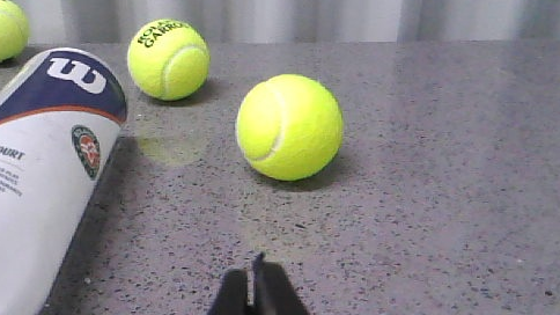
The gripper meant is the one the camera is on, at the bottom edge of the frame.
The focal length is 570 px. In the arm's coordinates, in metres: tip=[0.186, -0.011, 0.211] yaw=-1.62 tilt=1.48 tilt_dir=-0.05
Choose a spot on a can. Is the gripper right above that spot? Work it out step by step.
Can: pixel (5, 203)
Where the gripper would land: below the image
Gap right in the image ≈ -0.098 m
Gap up in the image ≈ 0.106 m
Image right, in the arm's axes = (cos(yaw), sin(yaw)) = (cos(-1.62), sin(-1.62)) = (-0.049, -0.999)
Image up, in the arm's axes = (-sin(yaw), cos(yaw)) = (0.999, -0.049)
Move = gap right * image right + gap up * image up = -0.098 * (-0.049, -0.999) + 0.106 * (0.999, -0.049) = (0.111, 0.093) m
New position = tip + move = (0.186, -0.011) + (0.111, 0.093) = (0.297, 0.082) m
Distance to move = sqrt(0.111^2 + 0.093^2) = 0.145 m
Lined up (within 0.02 m)? 0.145 >= 0.02, so no
